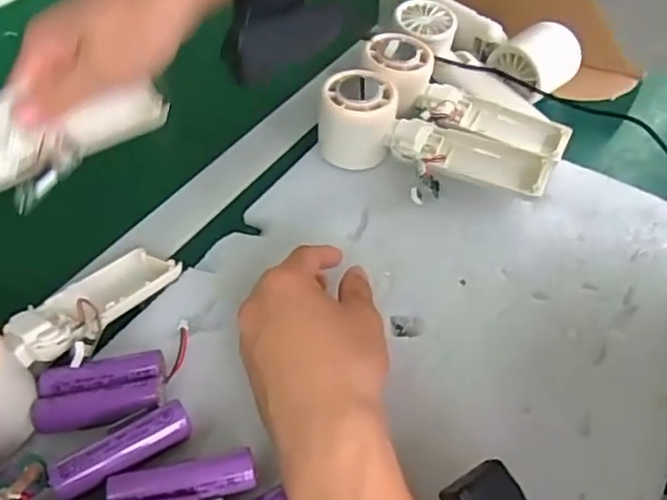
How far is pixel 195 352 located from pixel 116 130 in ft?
0.438

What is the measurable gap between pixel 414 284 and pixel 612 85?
0.987 feet

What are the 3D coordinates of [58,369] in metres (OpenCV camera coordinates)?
(-0.149, 0.065, 0.328)

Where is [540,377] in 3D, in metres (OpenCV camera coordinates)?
(0.112, 0.069, 0.358)

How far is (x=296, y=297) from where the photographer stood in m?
0.295

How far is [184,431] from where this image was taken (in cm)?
29.7

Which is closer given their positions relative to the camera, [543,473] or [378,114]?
[543,473]

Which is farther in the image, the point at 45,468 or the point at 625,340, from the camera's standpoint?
the point at 625,340

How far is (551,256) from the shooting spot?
0.411 metres

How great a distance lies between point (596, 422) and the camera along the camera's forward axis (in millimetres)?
337

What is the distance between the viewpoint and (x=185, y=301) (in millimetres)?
385

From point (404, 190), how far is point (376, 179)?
0.95 inches

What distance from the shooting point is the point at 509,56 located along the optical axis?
0.510 metres

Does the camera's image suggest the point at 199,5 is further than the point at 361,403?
Yes

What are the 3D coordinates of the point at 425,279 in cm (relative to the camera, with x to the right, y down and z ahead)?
(5.7, 1.8, 40.3)

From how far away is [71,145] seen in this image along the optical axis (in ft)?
0.972

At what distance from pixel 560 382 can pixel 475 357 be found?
4.5 cm

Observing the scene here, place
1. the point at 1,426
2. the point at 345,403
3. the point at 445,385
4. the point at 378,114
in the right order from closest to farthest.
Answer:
the point at 345,403
the point at 1,426
the point at 445,385
the point at 378,114

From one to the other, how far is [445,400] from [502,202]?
0.152 m

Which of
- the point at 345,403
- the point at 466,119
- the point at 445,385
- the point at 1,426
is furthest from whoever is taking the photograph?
the point at 466,119

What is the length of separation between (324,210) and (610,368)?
199 millimetres

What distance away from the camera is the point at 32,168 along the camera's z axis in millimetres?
298

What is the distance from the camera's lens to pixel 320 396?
261 millimetres
